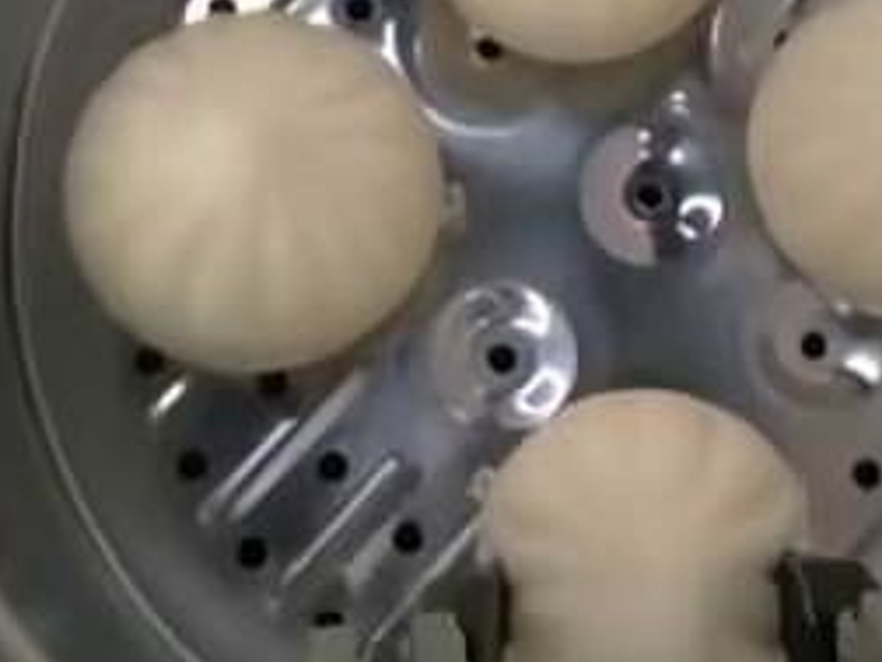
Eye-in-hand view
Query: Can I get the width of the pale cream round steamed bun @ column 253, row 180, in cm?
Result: 7.4 centimeters.
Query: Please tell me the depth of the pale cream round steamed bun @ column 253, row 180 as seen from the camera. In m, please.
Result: 0.219 meters.
